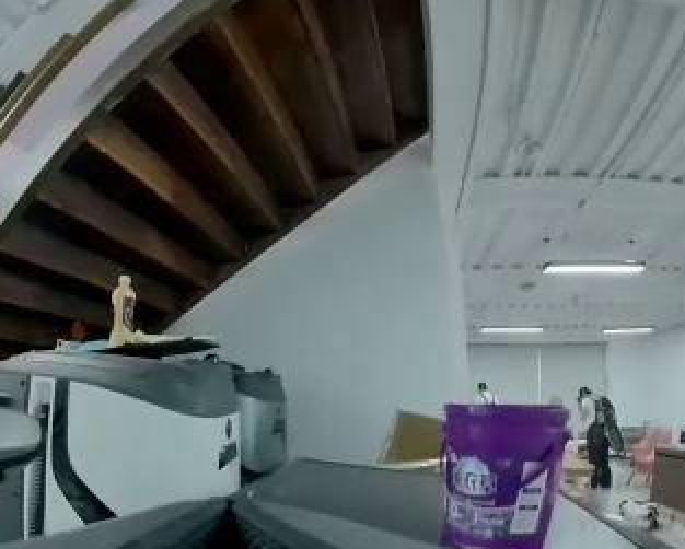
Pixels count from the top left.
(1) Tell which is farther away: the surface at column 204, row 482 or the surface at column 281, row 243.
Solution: surface at column 281, row 243
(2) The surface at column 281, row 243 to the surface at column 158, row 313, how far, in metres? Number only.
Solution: 0.89
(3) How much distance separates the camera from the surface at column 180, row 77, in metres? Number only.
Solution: 1.01
